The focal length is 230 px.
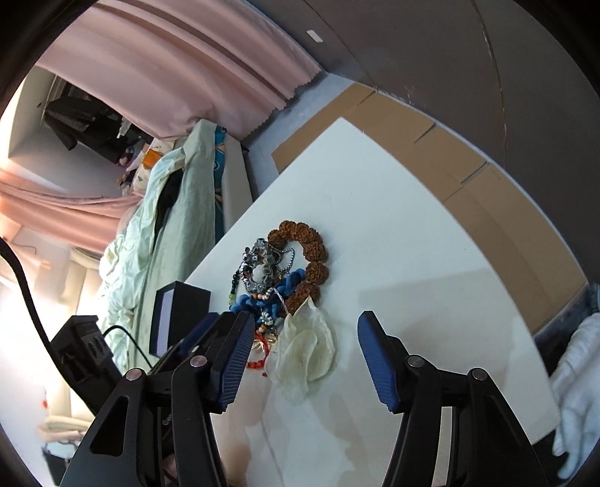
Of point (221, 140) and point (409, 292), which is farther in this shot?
point (221, 140)

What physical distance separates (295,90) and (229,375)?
5.851 ft

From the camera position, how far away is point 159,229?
2.308ft

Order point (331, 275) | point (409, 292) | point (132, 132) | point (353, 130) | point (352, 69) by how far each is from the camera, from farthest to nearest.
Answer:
point (132, 132), point (352, 69), point (353, 130), point (331, 275), point (409, 292)

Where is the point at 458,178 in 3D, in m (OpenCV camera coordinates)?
(0.442, -0.226, 0.523)

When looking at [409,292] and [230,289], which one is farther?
[230,289]

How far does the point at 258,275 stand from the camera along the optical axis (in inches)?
8.07

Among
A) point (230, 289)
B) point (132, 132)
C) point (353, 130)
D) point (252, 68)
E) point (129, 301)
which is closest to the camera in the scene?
point (353, 130)

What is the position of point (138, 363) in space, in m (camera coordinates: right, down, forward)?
(-0.503, 0.323, 0.517)

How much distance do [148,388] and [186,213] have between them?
64.8 cm

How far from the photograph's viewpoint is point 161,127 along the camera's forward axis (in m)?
1.07

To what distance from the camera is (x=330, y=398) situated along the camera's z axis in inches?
5.91

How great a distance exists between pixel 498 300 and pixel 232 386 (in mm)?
143

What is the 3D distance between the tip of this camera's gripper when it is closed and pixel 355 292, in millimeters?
55

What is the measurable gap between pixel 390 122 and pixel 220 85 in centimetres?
107.8

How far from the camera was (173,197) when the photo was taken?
2.342 feet

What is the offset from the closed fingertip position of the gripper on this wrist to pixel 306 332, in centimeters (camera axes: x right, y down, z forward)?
(0.1, 2.1, 4.1)

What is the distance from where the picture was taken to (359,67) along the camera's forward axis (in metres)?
0.78

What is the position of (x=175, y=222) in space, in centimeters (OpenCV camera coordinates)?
(-39.2, -10.8, 62.4)

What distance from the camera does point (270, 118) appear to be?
1.50 m

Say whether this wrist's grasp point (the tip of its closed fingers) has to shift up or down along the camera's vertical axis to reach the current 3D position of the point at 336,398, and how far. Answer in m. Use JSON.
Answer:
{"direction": "down", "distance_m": 0.068}

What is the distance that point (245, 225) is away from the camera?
30.8cm

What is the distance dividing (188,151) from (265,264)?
1032mm

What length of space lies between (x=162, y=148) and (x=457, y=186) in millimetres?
1597

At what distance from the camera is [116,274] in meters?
1.04

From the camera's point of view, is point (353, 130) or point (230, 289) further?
point (230, 289)

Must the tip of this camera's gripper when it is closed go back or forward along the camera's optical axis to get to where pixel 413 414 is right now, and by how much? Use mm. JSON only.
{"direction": "back", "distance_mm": 79}
